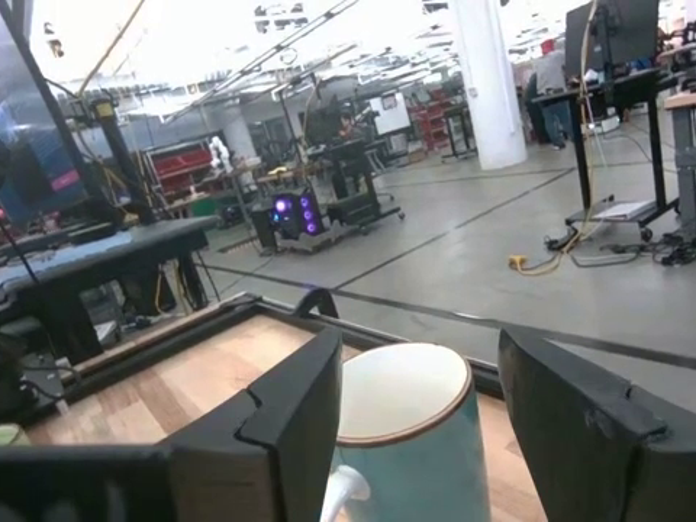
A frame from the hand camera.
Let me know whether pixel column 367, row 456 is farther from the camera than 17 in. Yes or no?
no
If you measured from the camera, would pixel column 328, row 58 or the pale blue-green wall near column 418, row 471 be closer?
the pale blue-green wall near column 418, row 471
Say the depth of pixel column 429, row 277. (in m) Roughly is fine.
approx. 3.21 m
